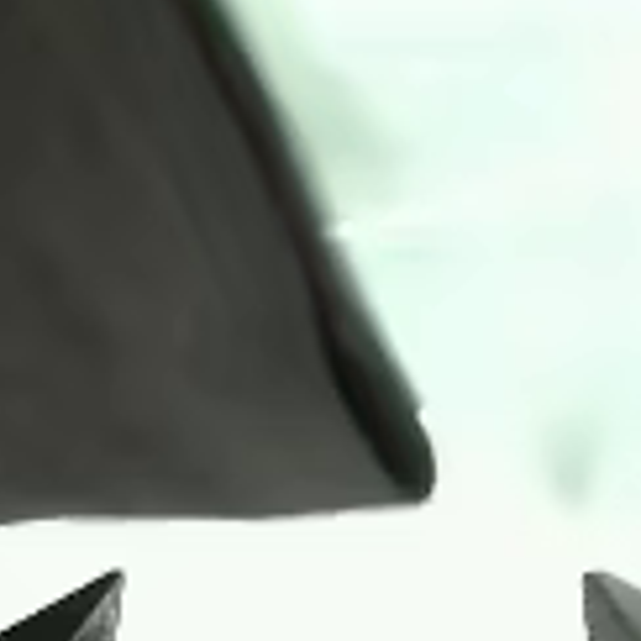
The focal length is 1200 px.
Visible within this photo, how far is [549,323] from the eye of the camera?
174mm

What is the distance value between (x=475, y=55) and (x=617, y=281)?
37mm

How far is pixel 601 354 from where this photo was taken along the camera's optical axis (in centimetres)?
17.4

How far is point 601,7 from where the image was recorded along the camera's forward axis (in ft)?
0.465

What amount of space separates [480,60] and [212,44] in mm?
39

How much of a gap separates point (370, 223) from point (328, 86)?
2.2cm

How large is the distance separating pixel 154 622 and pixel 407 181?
0.150 meters

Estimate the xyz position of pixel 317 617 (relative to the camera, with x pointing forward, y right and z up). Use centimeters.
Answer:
(24.8, -0.1, -6.2)

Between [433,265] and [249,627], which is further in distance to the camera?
[249,627]

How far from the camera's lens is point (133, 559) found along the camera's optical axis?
0.864 ft

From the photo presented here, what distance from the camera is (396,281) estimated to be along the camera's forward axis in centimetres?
18.1

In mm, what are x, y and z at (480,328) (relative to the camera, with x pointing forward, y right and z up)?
(180, 24, -1)

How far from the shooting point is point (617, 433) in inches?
7.16

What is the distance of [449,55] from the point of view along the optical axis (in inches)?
6.05

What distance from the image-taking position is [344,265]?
18.3cm

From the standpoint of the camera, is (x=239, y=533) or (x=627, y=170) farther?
(x=239, y=533)

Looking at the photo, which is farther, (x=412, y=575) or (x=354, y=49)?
(x=412, y=575)

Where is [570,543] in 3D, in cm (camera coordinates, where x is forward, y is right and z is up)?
(20.2, 4.2, -3.8)

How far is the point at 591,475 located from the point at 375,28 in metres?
0.079

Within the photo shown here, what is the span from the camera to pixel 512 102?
0.154 metres
